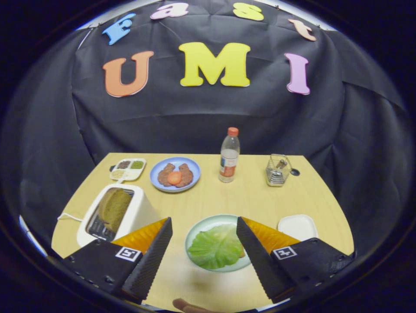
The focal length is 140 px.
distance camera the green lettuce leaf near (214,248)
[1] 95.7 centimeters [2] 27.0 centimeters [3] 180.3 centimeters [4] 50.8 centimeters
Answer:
[2] 27.0 centimeters
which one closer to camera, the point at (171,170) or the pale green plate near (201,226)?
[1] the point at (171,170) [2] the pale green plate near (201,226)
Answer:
[2] the pale green plate near (201,226)
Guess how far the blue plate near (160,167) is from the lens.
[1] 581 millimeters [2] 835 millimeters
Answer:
[1] 581 millimeters
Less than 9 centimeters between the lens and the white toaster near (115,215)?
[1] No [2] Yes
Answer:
[1] No
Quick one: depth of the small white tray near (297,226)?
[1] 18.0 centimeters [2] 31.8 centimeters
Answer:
[2] 31.8 centimeters
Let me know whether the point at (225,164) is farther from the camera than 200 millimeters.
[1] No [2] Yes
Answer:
[2] Yes
